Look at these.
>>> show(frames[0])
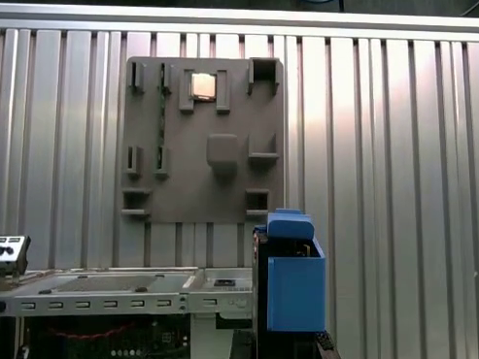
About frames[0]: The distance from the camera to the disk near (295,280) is 13 centimeters.
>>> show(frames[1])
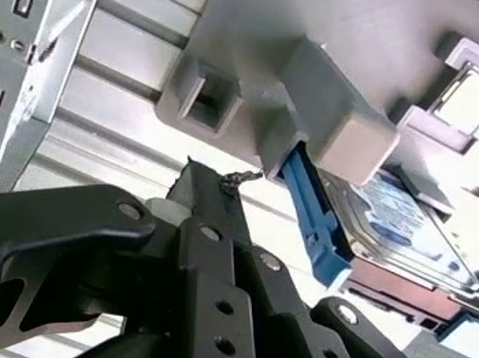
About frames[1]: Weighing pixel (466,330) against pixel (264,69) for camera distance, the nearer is pixel (466,330).
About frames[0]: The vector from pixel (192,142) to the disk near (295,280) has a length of 39 centimeters.
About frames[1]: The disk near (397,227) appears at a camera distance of 30 centimeters.
